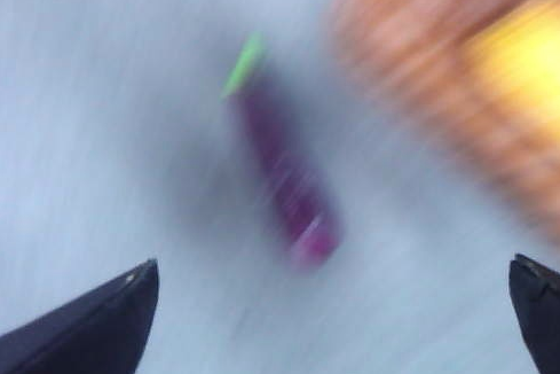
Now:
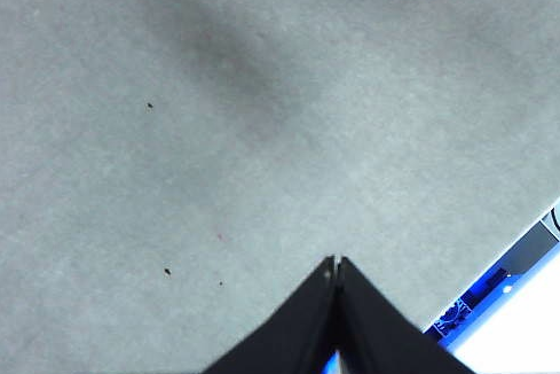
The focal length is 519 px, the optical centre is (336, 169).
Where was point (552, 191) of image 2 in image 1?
out of view
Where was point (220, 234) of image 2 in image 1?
out of view
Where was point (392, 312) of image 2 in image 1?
on the gripper
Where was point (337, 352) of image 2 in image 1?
on the gripper
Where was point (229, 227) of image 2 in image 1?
out of view
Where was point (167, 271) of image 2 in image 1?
out of view
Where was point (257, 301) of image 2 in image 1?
out of view
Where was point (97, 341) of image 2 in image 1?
out of view
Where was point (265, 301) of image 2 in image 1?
out of view
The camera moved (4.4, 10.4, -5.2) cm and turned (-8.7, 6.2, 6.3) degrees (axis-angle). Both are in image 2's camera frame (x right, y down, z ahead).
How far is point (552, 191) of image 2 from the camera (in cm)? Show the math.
Same point in image 1: out of view, so can't triangulate
Estimated depth ≈ 38.3 cm
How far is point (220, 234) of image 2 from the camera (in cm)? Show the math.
Same point in image 1: out of view, so can't triangulate
Estimated depth ≈ 37.4 cm
